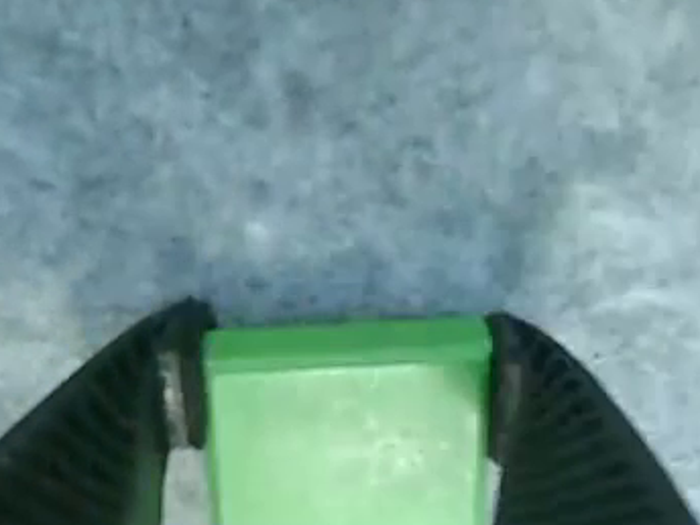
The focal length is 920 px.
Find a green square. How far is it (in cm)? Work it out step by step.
Location: (348, 428)
Edges: (208, 453), (484, 443)
Size in the image = √((484 − 208)² + (453 − 443)²) = 276 px
Physical size ≈ 3.3 cm
Depth = focal length × physical size ÷ size in the image = 920 × 3.3 ÷ 276 = 11.0 cm
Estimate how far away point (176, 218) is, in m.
0.11
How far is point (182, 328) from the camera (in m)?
0.11
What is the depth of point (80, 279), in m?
0.12
